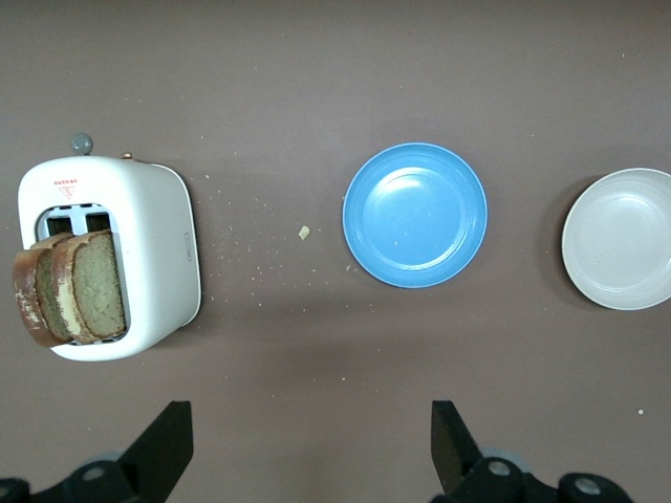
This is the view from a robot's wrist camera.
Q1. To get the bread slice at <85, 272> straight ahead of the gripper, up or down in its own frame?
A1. up

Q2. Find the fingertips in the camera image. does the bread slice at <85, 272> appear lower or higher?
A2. higher

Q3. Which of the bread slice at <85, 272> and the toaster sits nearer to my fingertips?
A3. the bread slice

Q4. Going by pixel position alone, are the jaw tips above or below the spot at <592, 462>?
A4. above

